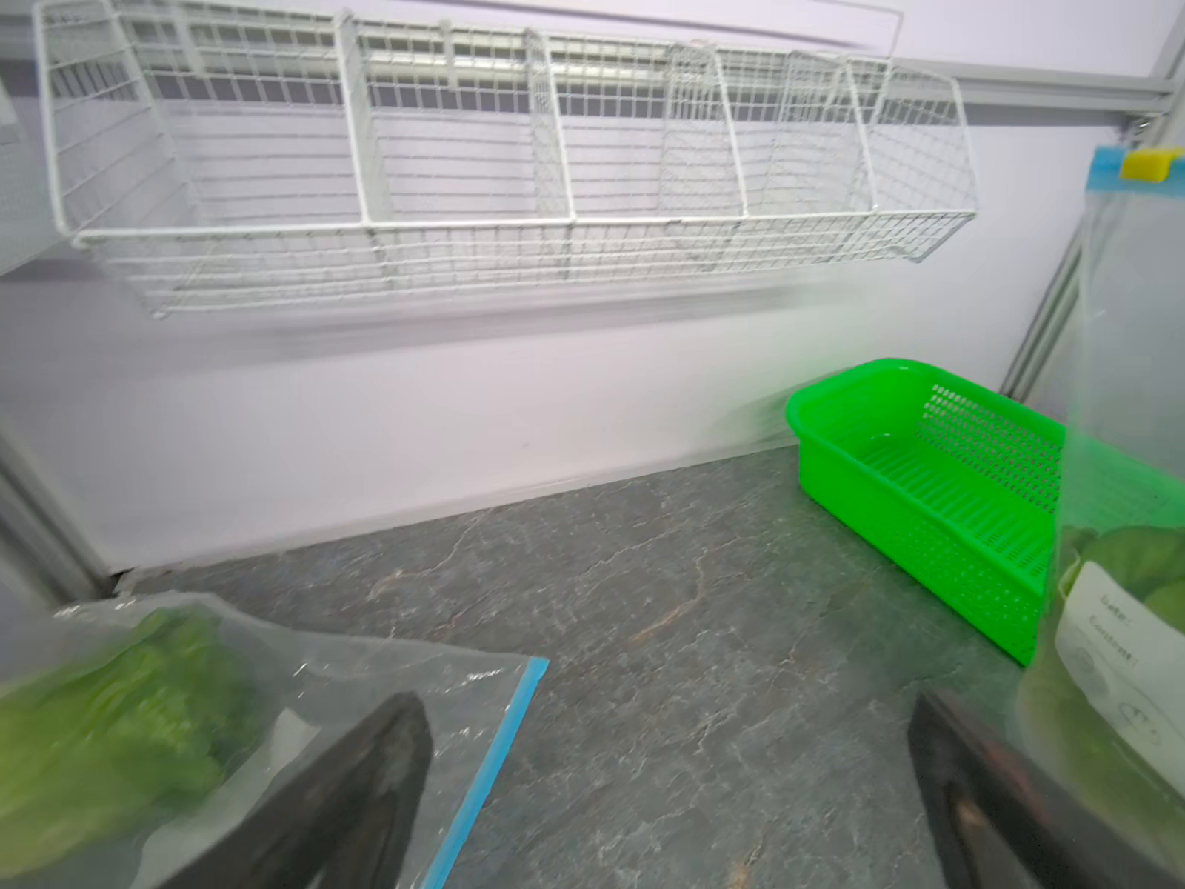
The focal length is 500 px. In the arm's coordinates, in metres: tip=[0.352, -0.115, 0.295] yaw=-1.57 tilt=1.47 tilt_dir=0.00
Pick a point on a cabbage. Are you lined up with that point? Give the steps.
Cabbage: at (98, 733)
Where the gripper would land if lowered straight down: below the picture
Offset right in the picture ≈ -0.302 m
Offset up in the picture ≈ 0.096 m
Picture right, in the arm's axes = (cos(yaw), sin(yaw)) = (cos(-1.57), sin(-1.57)) = (0.001, -1.000)
Picture up, in the arm's axes = (-sin(yaw), cos(yaw)) = (1.000, 0.001)
Move = offset right × picture right + offset up × picture up = -0.302 × (0.001, -1.000) + 0.096 × (1.000, 0.001) = (0.096, 0.302) m
Goal = tip + move = (0.352, -0.115) + (0.096, 0.302) = (0.448, 0.187) m
Distance to move = √(0.096² + 0.302²) = 0.317 m
Lined up (within 0.02 m)? 0.317 ≥ 0.02, so no
